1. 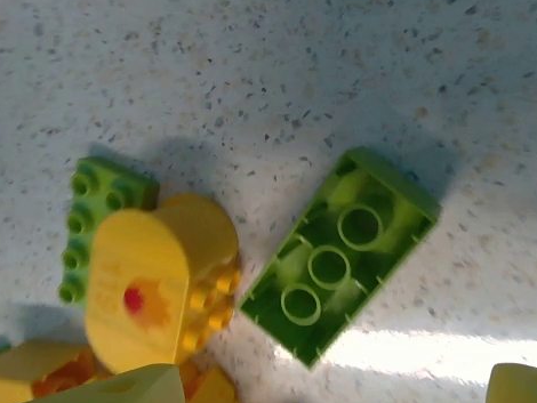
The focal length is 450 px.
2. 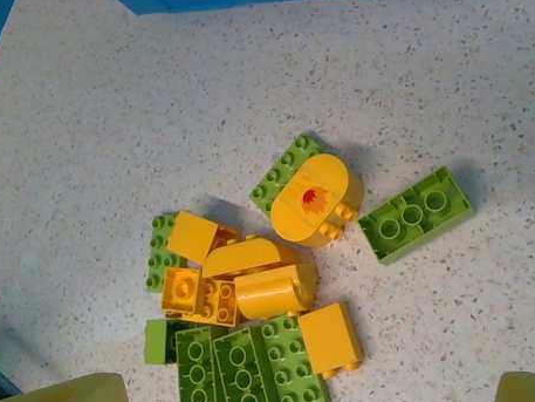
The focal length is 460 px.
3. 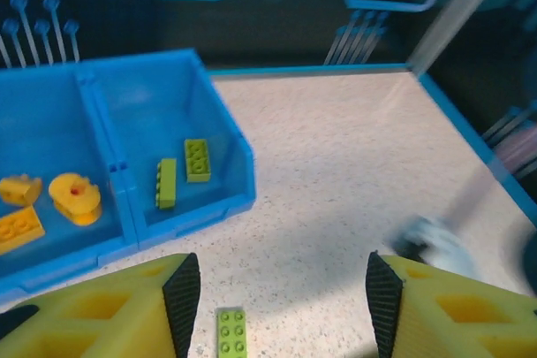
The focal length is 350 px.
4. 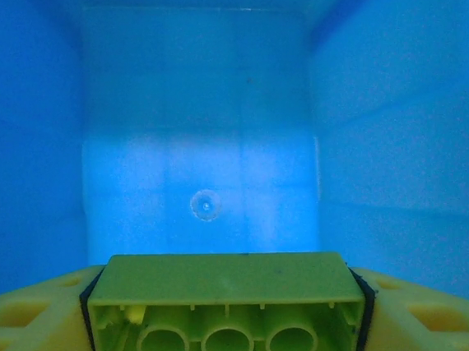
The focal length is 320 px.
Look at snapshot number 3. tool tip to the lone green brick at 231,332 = 13.9 inches
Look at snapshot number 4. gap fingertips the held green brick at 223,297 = 0.9 inches
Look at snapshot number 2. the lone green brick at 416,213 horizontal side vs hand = right
